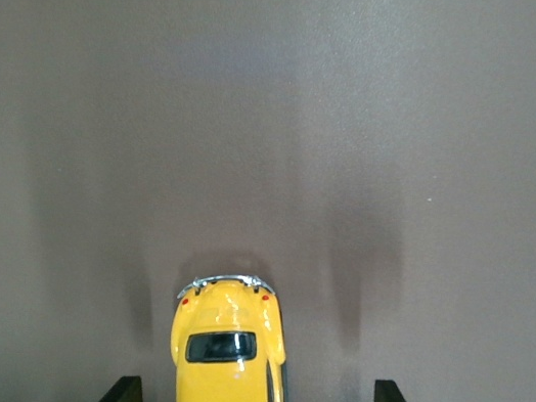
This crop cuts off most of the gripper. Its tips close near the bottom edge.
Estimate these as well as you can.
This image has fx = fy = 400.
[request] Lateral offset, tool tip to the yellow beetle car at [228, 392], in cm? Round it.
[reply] The arm's lateral step to align the jaws with the yellow beetle car at [228, 392] is 1 centimetre to the left.
